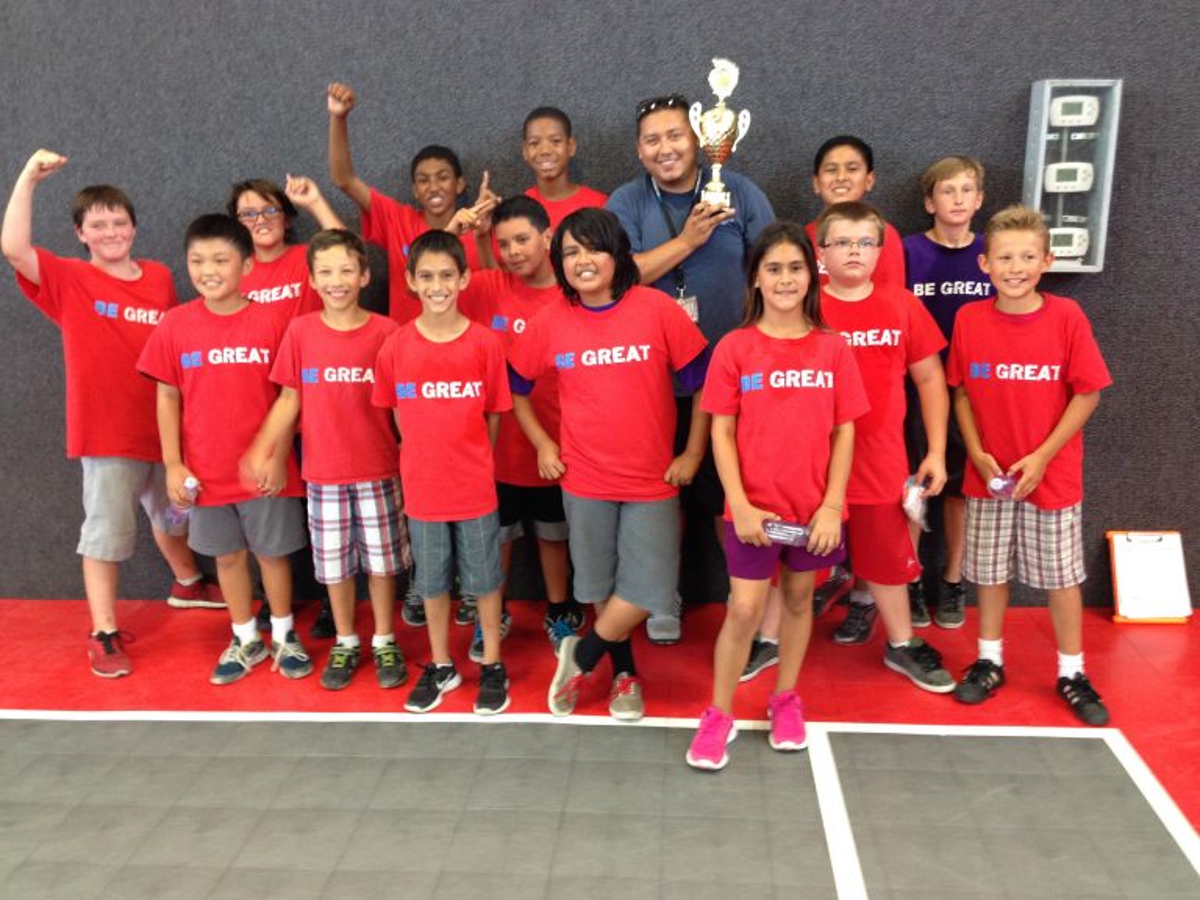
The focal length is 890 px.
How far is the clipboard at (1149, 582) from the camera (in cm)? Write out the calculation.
Edge pixels: (1149, 531), (1149, 623)
Real span ≈ 32.8 cm
Span in the image = 623 - 531 = 92 px
Depth = focal length × real span / span in the image = 890 × 32.8 / 92 = 317.3 cm
